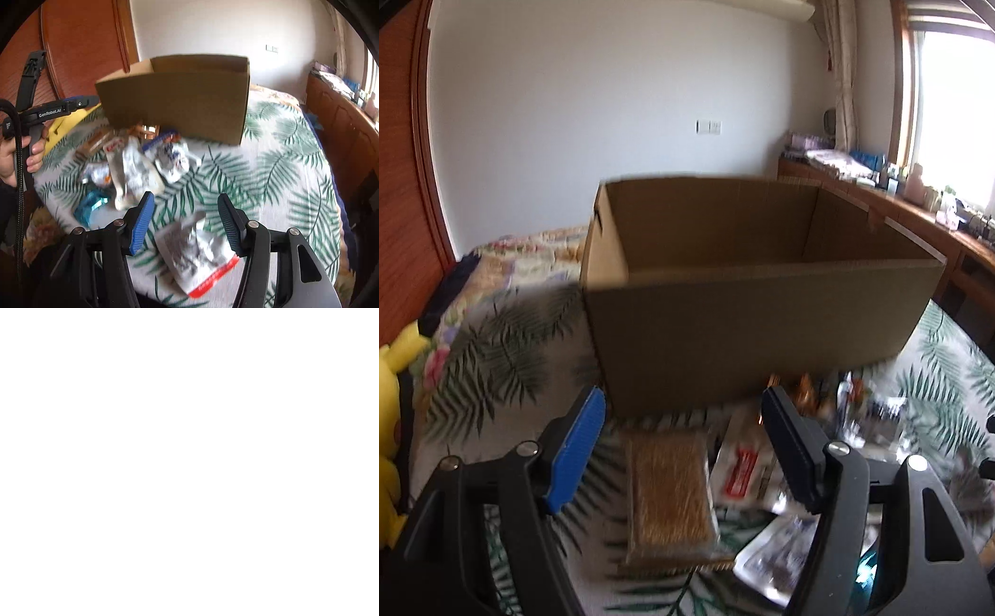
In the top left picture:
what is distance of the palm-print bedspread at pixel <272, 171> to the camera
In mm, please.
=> 191 mm
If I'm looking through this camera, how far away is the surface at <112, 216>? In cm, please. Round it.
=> 16 cm
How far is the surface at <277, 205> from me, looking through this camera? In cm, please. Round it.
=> 15 cm
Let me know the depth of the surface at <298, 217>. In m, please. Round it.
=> 0.13 m
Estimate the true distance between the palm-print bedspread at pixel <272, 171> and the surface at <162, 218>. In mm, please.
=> 169 mm
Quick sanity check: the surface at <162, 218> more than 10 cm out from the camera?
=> yes
